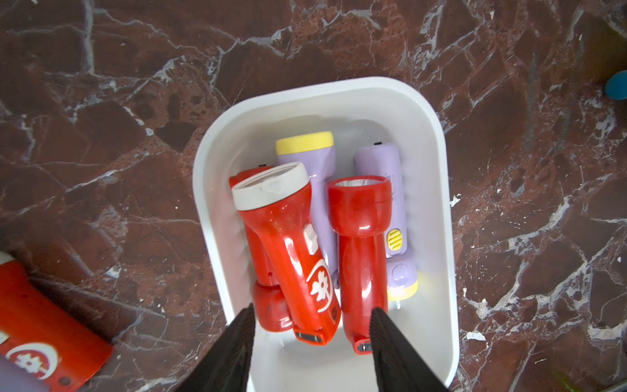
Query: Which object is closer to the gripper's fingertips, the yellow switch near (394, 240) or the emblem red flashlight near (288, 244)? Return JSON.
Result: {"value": "emblem red flashlight"}
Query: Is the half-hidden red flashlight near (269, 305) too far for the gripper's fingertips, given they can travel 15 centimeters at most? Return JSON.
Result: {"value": false}
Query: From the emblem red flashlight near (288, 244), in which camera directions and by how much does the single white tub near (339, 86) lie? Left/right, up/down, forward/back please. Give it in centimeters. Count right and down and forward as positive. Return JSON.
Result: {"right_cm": 3.1, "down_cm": -9.0, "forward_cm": -0.1}
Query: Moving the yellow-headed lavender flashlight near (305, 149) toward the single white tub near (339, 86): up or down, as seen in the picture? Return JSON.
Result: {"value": "up"}
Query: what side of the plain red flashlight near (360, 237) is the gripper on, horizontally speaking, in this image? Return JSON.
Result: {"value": "left"}
